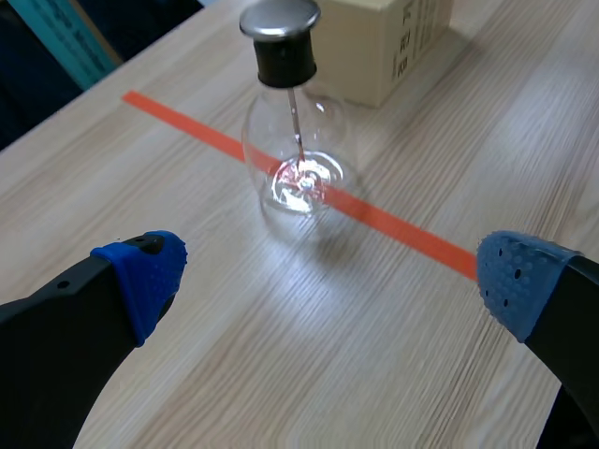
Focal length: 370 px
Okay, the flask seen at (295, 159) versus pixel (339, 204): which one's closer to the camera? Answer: The flask seen at (295, 159)
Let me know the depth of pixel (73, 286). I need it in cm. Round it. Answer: 7 cm
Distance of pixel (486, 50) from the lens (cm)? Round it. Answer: 40 cm
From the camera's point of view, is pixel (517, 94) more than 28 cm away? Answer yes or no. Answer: Yes
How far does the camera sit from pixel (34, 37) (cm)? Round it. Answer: 48 cm
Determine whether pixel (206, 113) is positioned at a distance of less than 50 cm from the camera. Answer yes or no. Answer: Yes
